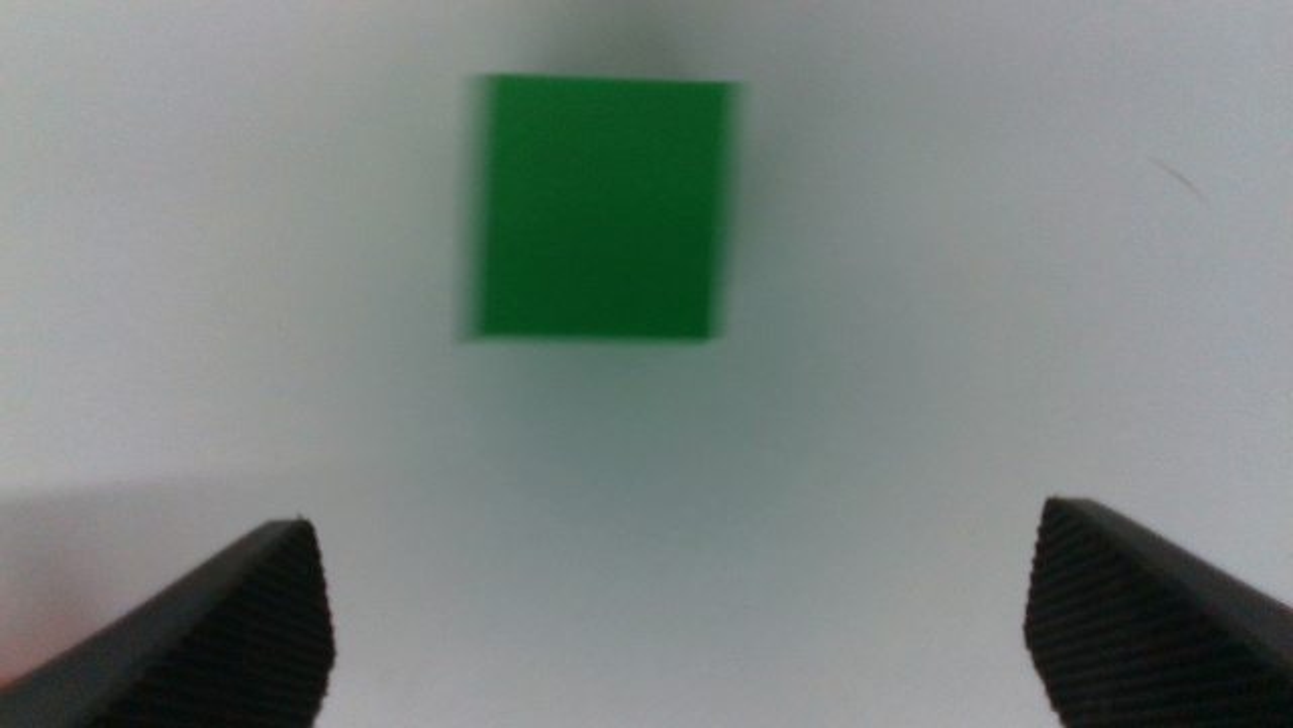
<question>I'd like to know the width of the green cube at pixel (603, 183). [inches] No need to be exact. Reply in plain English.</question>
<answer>To grasp the green cube at pixel (603, 183), the gripper must open about 2 in.</answer>
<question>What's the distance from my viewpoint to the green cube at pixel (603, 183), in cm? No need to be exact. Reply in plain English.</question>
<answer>The z-distance from the camera to the green cube at pixel (603, 183) is 17 cm.</answer>
